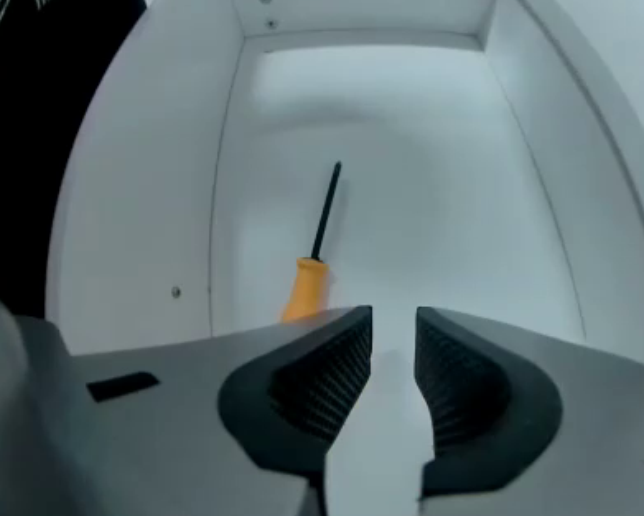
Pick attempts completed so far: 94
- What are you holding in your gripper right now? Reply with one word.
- Nothing
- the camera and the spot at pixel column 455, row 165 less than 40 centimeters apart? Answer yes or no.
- yes
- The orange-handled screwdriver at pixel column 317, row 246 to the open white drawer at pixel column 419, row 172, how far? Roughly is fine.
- approximately 10 centimeters
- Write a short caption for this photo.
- Screwdriver in a white drawer below an open gripper
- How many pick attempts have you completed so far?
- I have completed 94 pick attempts so far.
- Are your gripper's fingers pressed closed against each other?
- No, they're apart.
